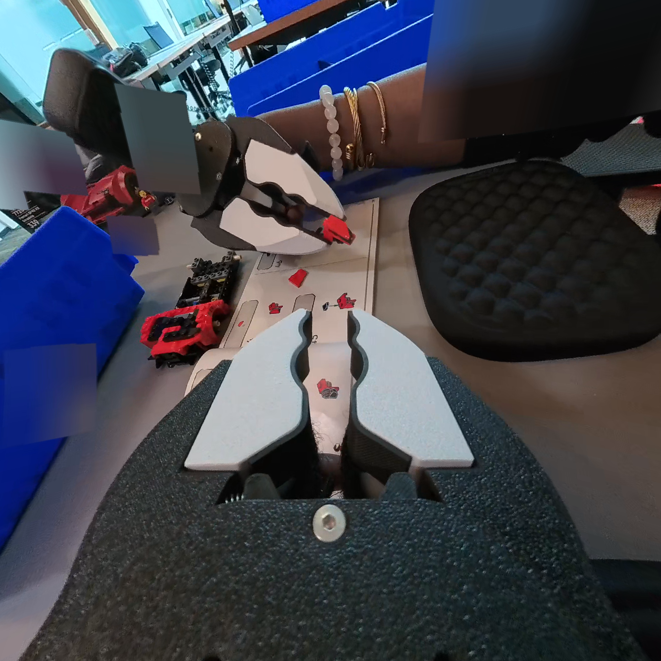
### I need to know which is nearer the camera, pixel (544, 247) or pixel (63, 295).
pixel (544, 247)

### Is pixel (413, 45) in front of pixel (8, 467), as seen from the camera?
no

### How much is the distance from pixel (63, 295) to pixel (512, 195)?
36.5 cm

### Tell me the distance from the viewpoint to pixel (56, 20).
332.8 cm

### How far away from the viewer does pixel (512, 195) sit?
20.9 cm

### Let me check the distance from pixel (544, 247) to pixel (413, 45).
25.8 cm

